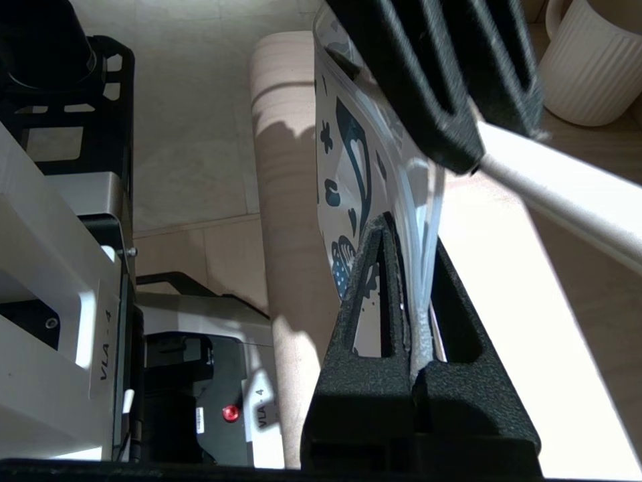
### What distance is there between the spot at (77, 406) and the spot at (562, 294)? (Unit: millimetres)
346 millimetres

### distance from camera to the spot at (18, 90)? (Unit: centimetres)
49.5 centimetres

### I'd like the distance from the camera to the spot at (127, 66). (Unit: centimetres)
55.1 centimetres

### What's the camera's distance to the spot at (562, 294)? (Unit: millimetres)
296 millimetres

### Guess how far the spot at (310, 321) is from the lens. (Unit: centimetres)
28.9 centimetres

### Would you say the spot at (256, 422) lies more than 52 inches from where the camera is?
no

